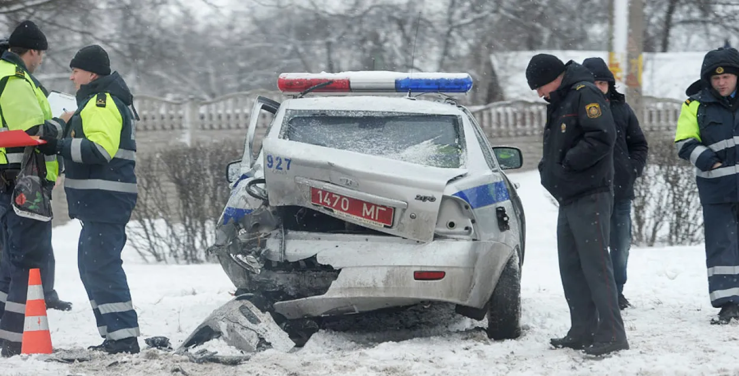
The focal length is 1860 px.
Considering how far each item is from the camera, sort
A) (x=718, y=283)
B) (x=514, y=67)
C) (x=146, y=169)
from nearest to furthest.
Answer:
(x=718, y=283) < (x=146, y=169) < (x=514, y=67)

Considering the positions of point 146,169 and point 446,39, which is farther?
point 446,39

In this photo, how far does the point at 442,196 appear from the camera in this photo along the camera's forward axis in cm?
1041

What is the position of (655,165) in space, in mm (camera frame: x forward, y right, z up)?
(20016, 3074, 241)

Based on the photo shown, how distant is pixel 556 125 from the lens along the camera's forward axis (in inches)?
406

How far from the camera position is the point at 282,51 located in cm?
5262

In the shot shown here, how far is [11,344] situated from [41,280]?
1.36ft

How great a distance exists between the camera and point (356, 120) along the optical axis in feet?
39.0

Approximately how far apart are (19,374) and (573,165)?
312cm

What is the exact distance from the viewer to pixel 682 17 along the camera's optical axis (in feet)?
163

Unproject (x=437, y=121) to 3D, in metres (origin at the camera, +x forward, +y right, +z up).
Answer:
(11.99, 0.44, 0.43)

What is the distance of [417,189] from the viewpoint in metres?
10.2

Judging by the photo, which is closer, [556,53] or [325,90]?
[325,90]

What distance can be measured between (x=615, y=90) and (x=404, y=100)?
184 centimetres

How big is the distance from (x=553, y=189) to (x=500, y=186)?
0.67 meters

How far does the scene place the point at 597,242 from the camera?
10102 millimetres

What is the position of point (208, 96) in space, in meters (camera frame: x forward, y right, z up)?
(58.19, -5.01, 2.84)

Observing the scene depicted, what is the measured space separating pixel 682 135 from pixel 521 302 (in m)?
2.22

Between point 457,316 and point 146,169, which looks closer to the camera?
point 457,316

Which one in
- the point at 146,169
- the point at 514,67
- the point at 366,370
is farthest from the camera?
the point at 514,67

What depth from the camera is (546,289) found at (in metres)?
15.5

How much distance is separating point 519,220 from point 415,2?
32.8m

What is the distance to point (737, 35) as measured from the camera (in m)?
47.9
